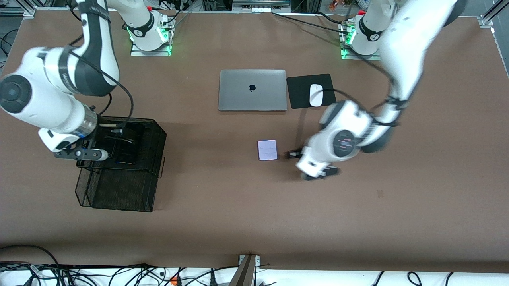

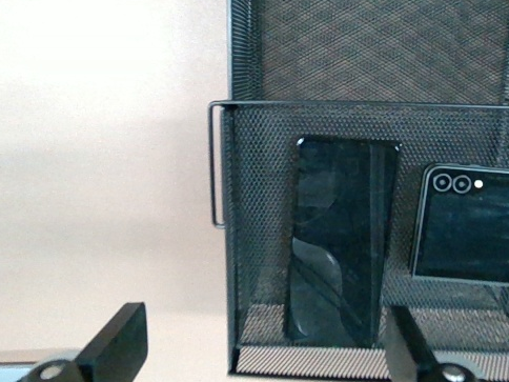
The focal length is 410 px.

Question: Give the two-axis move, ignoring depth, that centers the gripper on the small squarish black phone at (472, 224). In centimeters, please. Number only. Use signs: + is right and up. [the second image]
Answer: 13.4, 0.6

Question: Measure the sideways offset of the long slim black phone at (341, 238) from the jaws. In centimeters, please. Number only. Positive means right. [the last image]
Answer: 4.3

